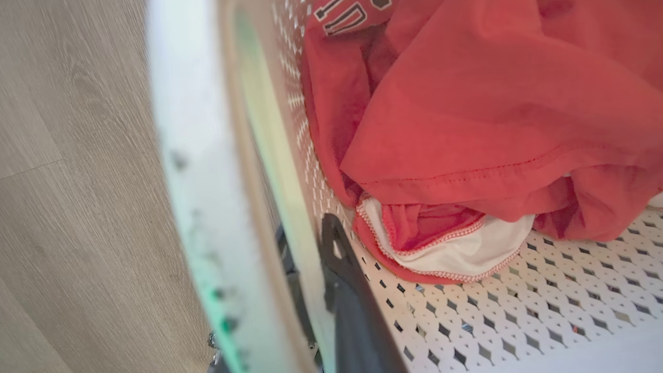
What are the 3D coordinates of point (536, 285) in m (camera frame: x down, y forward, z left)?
(0.059, 0.171, -0.121)

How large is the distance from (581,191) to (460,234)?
6.6 cm

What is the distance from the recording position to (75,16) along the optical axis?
304 millimetres

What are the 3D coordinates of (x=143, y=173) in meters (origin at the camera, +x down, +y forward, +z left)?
(-0.018, 0.370, 0.252)

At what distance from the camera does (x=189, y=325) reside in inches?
17.93

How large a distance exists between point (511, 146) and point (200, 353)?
0.553m

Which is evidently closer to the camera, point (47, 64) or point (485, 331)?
point (485, 331)

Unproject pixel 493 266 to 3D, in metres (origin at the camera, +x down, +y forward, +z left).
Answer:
(0.048, 0.175, -0.098)

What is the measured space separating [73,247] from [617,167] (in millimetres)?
584

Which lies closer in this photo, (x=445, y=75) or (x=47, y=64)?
(x=445, y=75)

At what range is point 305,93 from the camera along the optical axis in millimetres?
144

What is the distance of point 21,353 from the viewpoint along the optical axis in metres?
0.433

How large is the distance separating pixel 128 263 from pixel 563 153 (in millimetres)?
510

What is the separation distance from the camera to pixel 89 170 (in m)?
0.358

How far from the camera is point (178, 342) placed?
463mm

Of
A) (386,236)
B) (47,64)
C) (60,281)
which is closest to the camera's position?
(386,236)

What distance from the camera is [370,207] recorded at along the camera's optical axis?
0.167 meters

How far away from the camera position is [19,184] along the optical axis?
1.149ft

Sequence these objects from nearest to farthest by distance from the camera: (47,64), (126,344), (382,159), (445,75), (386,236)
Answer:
1. (445,75)
2. (382,159)
3. (386,236)
4. (47,64)
5. (126,344)

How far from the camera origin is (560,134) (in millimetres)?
129

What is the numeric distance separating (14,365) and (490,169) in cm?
76.5

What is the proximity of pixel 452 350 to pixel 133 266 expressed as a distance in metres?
0.446

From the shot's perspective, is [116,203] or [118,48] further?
[116,203]
